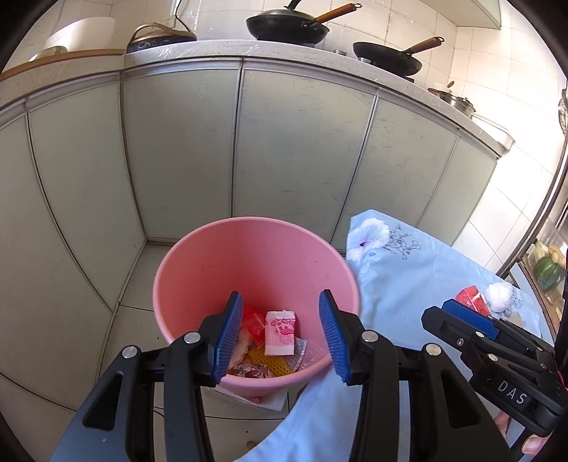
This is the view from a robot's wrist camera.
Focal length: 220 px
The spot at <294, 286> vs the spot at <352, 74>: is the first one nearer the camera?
Yep

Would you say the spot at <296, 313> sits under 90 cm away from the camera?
Yep

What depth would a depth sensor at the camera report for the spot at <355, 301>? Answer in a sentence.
It's roughly 21.9 cm from the lens.

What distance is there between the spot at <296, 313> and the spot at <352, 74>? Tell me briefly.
approx 62.6 cm

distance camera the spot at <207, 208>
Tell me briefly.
74.1 cm.

